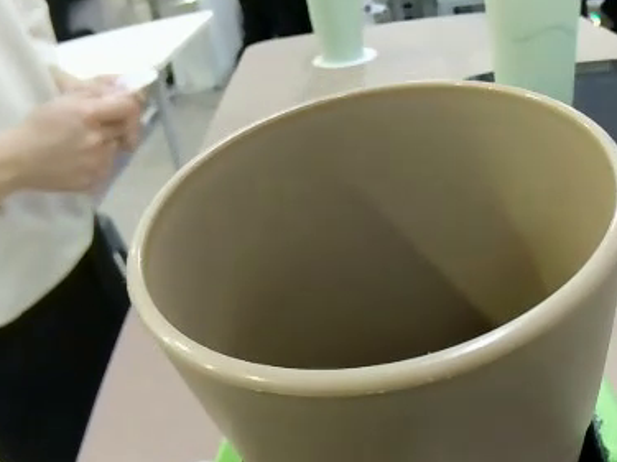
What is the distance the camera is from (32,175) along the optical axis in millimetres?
471

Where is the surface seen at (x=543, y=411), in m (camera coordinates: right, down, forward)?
(0.031, 0.025, 0.074)

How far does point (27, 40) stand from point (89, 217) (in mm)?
205

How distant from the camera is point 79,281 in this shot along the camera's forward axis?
0.63m

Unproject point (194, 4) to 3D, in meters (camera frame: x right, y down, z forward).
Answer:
(-0.849, -1.604, 4.051)

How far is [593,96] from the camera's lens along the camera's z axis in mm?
596

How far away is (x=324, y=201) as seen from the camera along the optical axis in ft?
0.41

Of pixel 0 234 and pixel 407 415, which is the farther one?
pixel 0 234

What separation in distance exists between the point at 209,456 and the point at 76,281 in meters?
0.40

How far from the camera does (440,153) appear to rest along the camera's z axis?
0.12m

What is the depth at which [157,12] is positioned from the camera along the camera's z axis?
4.15 metres

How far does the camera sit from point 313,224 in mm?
125

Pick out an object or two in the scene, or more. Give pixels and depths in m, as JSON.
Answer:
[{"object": "tan cup", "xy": [392, 329], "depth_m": 0.145}]

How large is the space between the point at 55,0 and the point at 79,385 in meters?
3.80

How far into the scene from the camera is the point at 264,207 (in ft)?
0.39

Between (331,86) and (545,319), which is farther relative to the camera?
(331,86)

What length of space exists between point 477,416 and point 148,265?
55 millimetres
